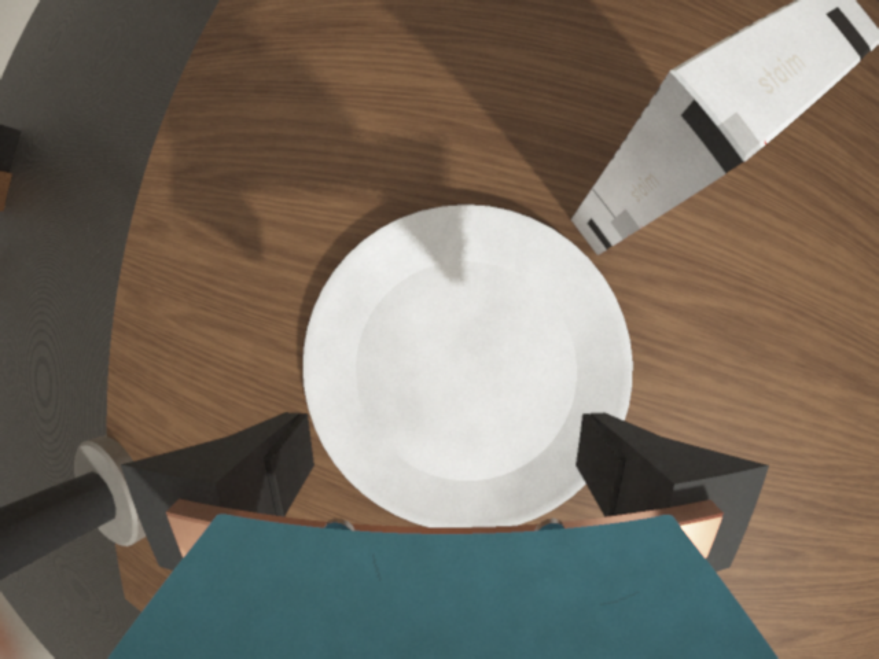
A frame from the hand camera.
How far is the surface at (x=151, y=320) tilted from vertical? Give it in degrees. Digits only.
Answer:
90
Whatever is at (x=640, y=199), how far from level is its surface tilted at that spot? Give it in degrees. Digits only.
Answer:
90
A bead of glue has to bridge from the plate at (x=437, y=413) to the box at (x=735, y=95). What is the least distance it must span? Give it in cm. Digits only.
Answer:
0.8
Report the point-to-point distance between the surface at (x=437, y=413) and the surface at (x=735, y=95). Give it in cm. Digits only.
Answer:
17.1
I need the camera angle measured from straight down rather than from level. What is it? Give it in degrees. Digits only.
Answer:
10
